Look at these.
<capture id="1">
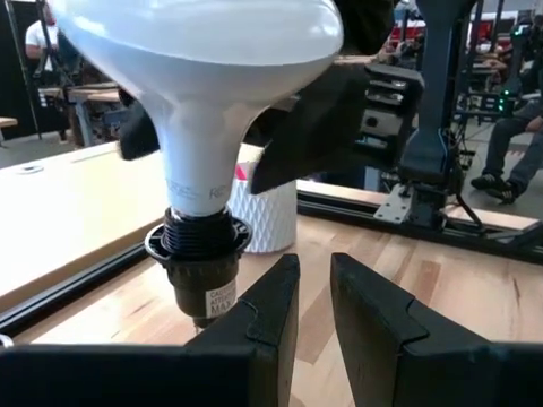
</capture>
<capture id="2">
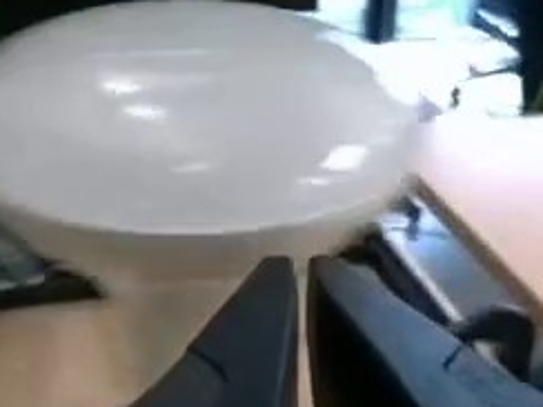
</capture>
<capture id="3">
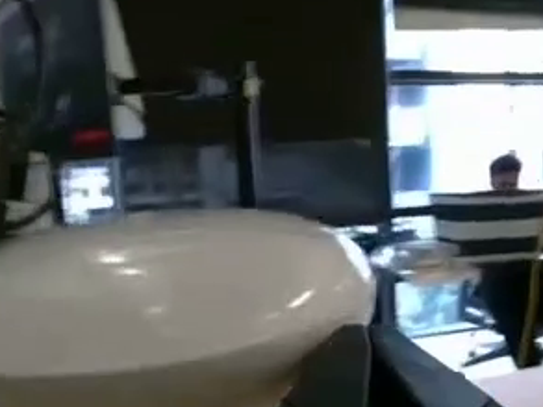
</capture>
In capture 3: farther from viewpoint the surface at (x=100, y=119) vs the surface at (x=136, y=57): surface at (x=136, y=57)
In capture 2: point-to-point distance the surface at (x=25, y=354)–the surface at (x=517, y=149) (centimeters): 66
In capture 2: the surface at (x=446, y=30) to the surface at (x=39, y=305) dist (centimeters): 297
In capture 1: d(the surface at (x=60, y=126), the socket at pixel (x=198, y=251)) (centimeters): 390
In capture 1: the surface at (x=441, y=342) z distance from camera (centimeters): 6
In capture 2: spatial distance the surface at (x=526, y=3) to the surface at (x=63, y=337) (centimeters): 215
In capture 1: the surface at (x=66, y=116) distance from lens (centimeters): 330
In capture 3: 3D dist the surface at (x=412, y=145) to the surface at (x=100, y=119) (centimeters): 280
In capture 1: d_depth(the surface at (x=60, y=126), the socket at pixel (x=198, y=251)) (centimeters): 330
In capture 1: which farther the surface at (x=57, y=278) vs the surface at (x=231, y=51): surface at (x=57, y=278)
